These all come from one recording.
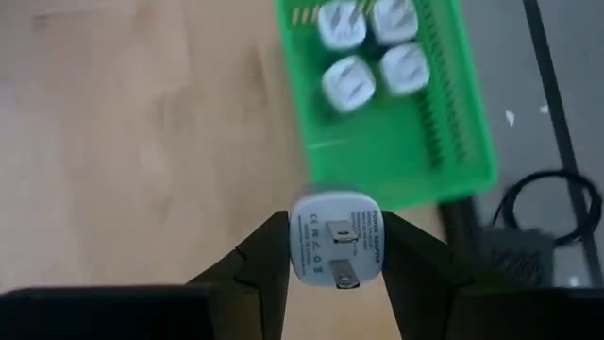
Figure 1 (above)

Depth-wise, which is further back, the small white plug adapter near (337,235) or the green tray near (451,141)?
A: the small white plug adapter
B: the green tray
B

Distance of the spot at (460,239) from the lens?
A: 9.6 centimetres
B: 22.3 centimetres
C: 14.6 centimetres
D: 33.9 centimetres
B

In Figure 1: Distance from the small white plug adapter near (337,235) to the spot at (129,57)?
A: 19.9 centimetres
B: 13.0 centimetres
A

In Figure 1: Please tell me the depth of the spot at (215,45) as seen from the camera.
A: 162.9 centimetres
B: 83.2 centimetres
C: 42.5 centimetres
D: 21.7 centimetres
D

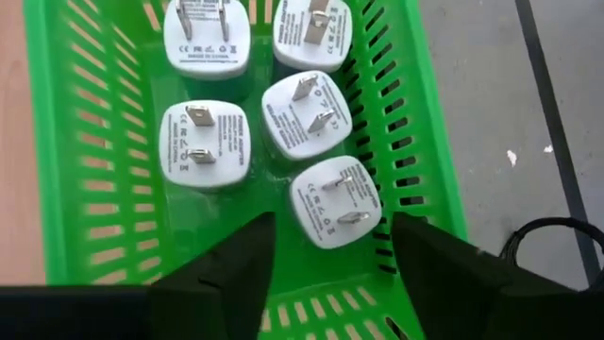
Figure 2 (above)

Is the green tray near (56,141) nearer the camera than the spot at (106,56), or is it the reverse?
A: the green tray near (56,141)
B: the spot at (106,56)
A

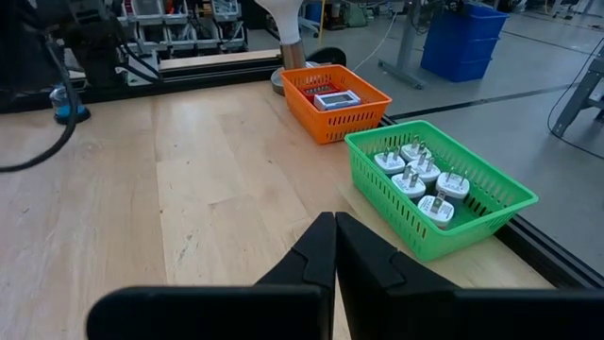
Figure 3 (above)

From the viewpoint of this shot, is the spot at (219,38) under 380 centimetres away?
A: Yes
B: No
A

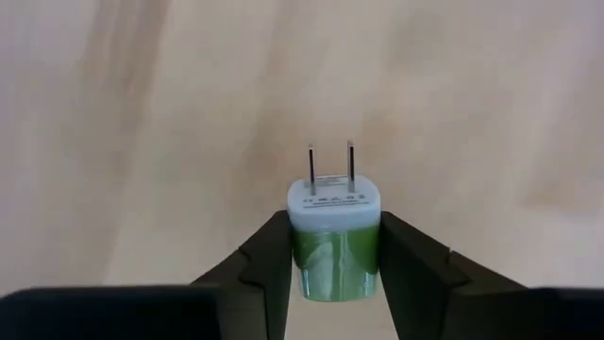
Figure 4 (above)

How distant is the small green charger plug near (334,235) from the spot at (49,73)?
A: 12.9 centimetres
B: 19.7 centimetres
A

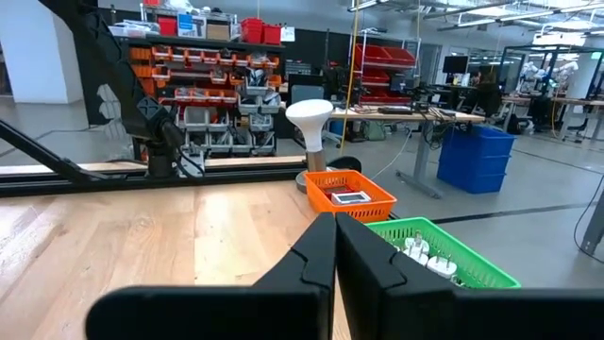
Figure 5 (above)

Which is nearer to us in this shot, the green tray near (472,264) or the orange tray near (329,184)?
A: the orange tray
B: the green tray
B

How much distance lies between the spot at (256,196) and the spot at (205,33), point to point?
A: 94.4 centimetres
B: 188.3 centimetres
B

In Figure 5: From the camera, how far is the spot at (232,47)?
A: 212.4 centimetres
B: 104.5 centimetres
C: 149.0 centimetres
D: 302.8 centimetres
A

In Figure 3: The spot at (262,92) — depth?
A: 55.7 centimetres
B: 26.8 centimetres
A

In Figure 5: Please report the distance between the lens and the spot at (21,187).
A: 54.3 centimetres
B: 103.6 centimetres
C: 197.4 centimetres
A

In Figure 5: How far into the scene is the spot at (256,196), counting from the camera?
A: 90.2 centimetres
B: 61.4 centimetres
B

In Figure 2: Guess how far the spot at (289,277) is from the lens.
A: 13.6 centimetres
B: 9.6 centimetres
A

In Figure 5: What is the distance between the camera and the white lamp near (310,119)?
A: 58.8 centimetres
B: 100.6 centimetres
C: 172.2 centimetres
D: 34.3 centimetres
A

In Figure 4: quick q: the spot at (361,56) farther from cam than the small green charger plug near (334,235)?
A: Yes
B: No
A

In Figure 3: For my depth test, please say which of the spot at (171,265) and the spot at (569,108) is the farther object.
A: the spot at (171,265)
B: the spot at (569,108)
B

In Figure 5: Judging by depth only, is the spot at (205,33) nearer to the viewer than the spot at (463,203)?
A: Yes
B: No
A

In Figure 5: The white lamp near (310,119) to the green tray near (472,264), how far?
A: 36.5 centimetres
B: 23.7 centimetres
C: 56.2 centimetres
A

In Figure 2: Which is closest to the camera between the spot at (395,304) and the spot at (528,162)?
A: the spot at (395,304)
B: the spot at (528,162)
A

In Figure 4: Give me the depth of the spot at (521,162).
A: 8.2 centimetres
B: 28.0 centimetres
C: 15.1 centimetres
C

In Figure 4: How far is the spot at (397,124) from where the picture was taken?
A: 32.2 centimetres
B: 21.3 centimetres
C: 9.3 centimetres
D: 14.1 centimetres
D

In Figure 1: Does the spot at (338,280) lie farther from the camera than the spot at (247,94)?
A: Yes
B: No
B

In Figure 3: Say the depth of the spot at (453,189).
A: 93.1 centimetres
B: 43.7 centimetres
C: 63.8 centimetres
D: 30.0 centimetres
D

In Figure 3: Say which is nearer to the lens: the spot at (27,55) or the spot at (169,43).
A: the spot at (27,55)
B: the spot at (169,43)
A

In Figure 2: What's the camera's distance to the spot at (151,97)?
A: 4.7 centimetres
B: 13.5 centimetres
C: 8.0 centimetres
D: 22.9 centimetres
B

